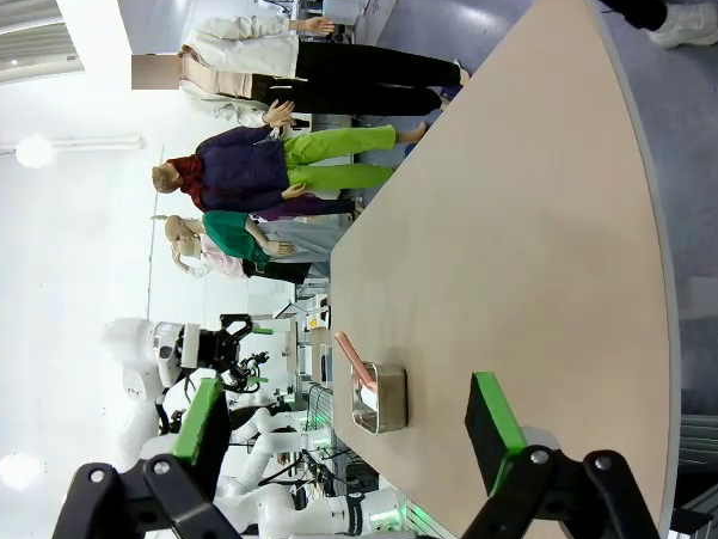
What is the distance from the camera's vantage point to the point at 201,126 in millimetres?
4924

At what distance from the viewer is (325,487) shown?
2.304 metres

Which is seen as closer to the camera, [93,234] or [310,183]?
[310,183]

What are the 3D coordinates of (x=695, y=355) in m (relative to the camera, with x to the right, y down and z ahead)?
(0.886, 0.224, 0.878)

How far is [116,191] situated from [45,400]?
2647 mm

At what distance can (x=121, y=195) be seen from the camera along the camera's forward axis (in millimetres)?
4673

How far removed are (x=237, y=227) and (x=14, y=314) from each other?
143.04 inches

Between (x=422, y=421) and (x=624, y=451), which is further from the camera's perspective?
(x=422, y=421)

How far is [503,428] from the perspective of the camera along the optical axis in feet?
0.386

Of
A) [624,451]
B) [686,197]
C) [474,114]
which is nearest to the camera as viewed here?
[624,451]

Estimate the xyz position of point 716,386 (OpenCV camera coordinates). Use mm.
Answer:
(905, 294, 798)

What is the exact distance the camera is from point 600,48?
0.292 m

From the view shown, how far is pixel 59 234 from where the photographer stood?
4.276 metres

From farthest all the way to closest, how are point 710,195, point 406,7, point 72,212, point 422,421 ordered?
point 72,212 > point 406,7 > point 710,195 > point 422,421

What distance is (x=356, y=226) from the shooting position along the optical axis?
108.6cm

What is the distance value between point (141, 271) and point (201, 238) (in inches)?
96.73

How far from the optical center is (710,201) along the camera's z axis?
85.1 centimetres

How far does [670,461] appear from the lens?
0.730 ft

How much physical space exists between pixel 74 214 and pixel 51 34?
86.60 inches

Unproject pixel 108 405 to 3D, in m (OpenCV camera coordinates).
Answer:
(-2.847, 1.546, 4.184)

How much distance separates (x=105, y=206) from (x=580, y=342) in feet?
17.696

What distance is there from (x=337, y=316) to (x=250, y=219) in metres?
1.458

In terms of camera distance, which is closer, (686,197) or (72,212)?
(686,197)
